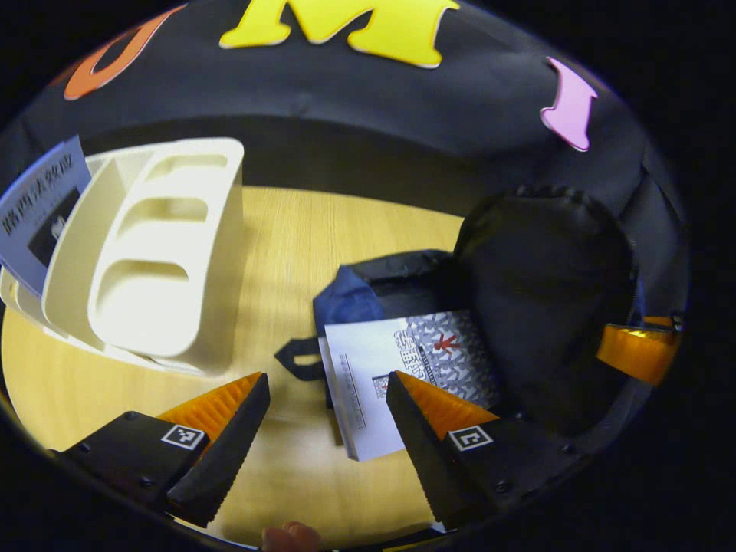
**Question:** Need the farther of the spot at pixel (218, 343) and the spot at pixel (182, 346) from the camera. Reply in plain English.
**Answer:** That's the spot at pixel (218, 343).

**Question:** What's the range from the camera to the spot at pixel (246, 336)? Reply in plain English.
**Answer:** The depth is 26.3 centimeters.

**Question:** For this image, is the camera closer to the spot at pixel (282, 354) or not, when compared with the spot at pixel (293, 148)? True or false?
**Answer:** True.

